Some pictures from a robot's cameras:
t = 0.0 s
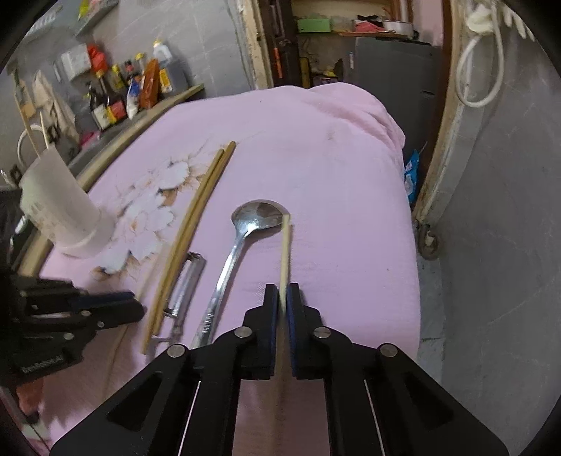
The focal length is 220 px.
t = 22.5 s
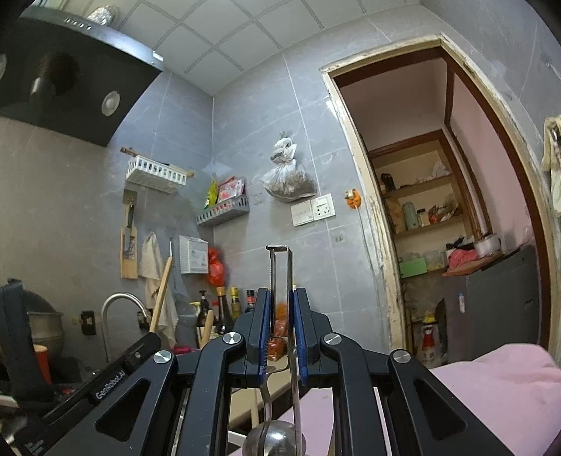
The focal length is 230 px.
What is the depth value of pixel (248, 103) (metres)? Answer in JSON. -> {"answer_m": 1.171}
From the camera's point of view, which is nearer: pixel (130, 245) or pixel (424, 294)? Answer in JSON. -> {"answer": "pixel (130, 245)"}
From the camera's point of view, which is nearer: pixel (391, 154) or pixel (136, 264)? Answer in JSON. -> {"answer": "pixel (136, 264)"}
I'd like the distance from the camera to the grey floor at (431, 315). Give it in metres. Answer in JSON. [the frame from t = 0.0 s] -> {"answer_m": 0.707}
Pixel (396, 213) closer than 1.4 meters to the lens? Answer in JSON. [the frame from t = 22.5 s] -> {"answer": false}
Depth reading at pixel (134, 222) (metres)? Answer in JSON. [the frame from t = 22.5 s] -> {"answer_m": 0.755}
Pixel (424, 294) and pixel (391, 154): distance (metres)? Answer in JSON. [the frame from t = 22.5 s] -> {"answer_m": 1.309}
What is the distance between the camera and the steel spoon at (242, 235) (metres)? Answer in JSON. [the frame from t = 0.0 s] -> {"answer_m": 0.154}
